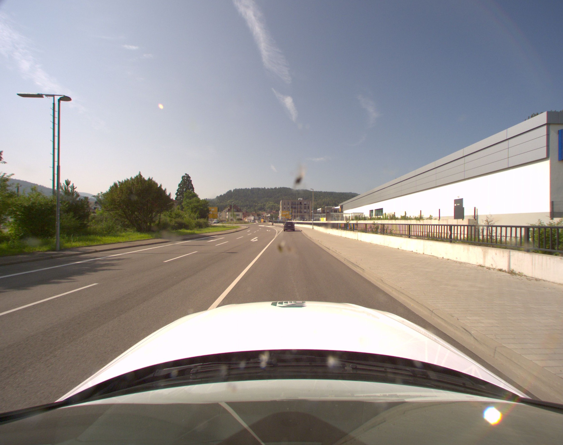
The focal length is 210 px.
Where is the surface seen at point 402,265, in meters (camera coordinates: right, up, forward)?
(3.74, -1.39, 6.74)

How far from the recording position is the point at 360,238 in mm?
15840

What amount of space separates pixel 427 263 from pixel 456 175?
20.2m

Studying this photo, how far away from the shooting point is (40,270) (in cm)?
742

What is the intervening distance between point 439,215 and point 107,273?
29.7m

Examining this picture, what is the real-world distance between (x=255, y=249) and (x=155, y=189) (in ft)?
47.0

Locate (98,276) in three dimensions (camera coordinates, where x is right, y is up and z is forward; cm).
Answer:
(-573, -166, 645)

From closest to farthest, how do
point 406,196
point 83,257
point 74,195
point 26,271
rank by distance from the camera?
point 26,271 → point 83,257 → point 74,195 → point 406,196

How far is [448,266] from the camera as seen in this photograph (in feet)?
21.4

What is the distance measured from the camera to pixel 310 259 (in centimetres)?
864

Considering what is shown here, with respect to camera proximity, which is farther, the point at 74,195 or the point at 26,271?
the point at 74,195

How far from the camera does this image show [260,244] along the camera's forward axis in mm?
14817

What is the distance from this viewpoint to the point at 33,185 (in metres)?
16.0

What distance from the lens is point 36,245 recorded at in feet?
37.2

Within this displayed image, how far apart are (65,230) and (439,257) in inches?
903

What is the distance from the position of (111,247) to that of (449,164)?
31.0 metres

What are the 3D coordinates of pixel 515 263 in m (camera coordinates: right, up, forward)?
(6.28, -1.14, 5.77)

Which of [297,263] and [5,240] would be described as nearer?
[297,263]

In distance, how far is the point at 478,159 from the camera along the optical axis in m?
18.9

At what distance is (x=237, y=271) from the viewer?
6.61m

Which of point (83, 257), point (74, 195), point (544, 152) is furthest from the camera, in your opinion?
point (74, 195)

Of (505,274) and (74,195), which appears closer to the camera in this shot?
(505,274)

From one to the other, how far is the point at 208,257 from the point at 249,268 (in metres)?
3.35
